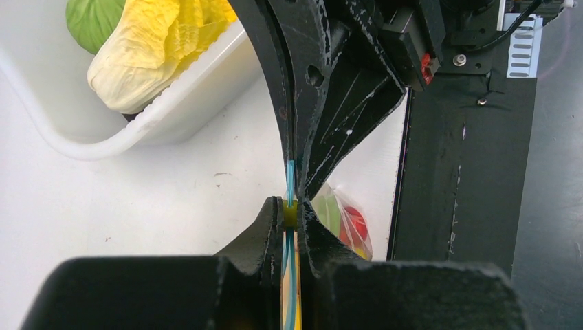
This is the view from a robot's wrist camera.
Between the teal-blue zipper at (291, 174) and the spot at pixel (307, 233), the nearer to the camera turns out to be the spot at pixel (307, 233).
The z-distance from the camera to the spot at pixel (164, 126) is thirty-two centimetres.
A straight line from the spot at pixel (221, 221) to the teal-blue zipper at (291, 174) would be thirty centimetres long.
